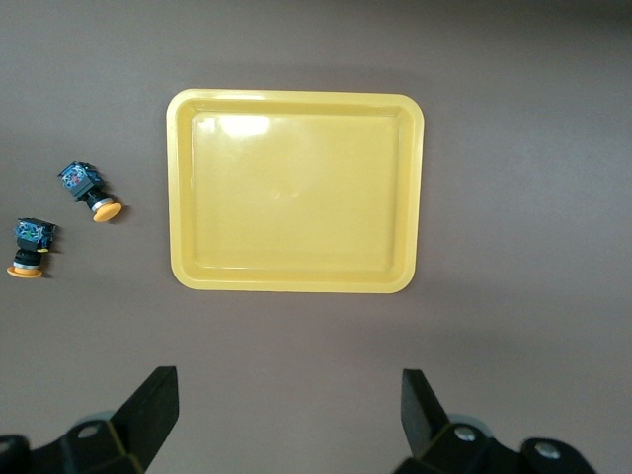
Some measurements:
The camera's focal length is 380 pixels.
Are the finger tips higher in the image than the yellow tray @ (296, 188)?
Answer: No.
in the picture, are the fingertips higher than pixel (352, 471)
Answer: Yes.
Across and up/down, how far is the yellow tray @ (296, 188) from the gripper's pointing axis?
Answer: Left by 0.016 m, then up by 0.086 m.
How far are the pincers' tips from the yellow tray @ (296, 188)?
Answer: ~0.392 m.
